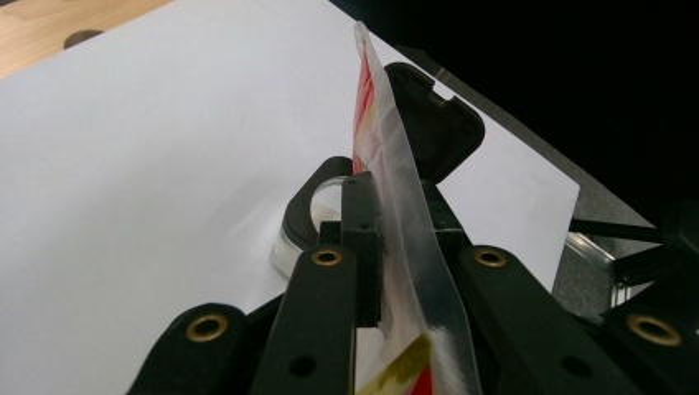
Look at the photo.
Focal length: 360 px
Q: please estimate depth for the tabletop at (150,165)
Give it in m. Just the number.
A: 0.294
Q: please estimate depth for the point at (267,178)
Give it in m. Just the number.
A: 0.323
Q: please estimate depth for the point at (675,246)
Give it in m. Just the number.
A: 0.356
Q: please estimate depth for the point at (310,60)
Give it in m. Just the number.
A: 0.405
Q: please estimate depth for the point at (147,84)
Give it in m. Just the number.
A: 0.326
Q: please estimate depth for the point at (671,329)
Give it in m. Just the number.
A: 0.061
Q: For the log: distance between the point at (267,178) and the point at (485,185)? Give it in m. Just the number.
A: 0.239
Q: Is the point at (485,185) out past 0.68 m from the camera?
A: no
